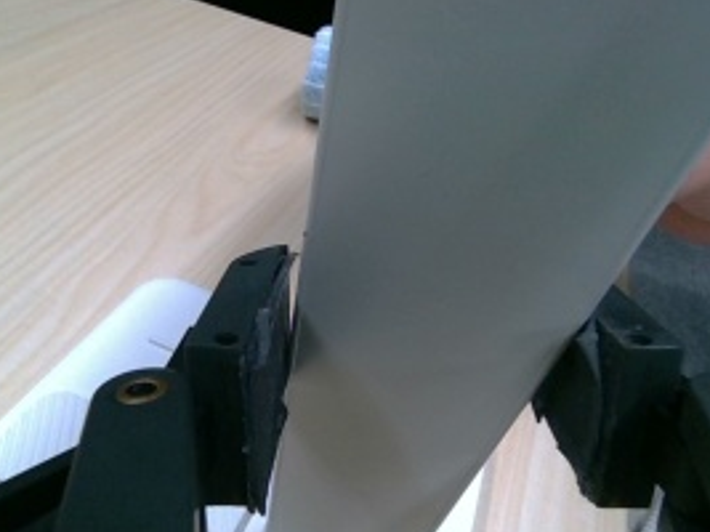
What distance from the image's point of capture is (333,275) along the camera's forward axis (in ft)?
0.27

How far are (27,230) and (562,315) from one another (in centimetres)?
30.0

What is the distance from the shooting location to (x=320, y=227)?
7.8 centimetres

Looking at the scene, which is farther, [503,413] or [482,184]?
[503,413]

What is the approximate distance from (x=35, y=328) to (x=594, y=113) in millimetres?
263

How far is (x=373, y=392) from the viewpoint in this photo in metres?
0.10

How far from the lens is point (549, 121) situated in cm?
6.2

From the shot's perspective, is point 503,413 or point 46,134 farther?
point 46,134

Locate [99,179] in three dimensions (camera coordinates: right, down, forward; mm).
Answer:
(-151, -51, 341)

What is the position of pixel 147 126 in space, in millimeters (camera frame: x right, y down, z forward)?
(-140, -94, 390)

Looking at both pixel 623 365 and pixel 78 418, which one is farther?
pixel 78 418

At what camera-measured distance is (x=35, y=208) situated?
1.027 feet

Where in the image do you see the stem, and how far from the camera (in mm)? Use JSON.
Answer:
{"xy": [487, 187], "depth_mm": 68}

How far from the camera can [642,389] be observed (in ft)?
0.24

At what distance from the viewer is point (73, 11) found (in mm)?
500

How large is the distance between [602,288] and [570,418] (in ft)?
0.07

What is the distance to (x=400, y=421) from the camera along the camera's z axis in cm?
9.8

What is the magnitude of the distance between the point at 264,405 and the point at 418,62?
51mm
